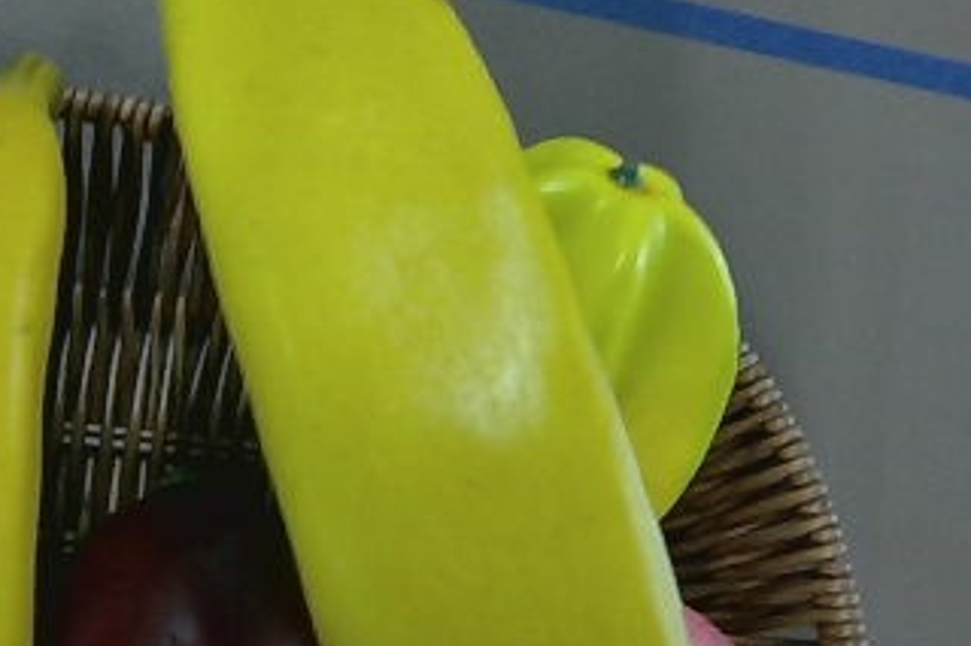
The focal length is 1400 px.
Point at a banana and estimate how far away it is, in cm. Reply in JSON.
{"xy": [474, 532], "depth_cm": 13.3}
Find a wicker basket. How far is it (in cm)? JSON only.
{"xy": [144, 389], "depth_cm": 30.5}
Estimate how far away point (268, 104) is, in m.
0.16
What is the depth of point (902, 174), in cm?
37.0
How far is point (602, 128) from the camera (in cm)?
35.8
